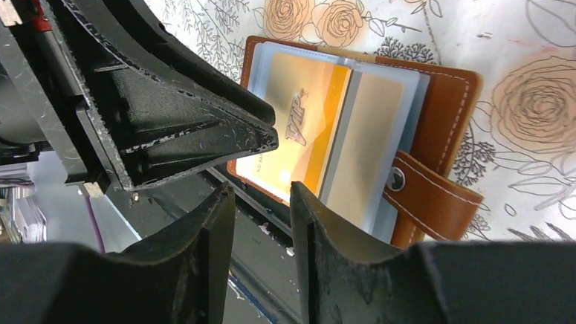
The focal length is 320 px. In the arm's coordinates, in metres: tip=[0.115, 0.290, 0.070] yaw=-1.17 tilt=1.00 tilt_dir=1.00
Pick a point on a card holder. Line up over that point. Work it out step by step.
Card holder: pixel (437, 204)
Where the gripper would land: (321, 173)
Offset right in the image ≈ 0.069 m
Offset up in the image ≈ 0.002 m
Image right, in the arm's axes = (cos(yaw), sin(yaw)) = (cos(-1.17), sin(-1.17)) = (0.390, -0.921)
Image up, in the arm's axes = (-sin(yaw), cos(yaw)) = (0.921, 0.390)
Move = offset right * image right + offset up * image up = 0.069 * (0.390, -0.921) + 0.002 * (0.921, 0.390) = (0.029, -0.063) m
Goal = tip + move = (0.115, 0.290) + (0.029, -0.063) = (0.144, 0.227) m
Distance to move = sqrt(0.029^2 + (-0.063)^2) = 0.069 m
Lined up before moving (within 0.02 m)? 0.069 >= 0.02, so no
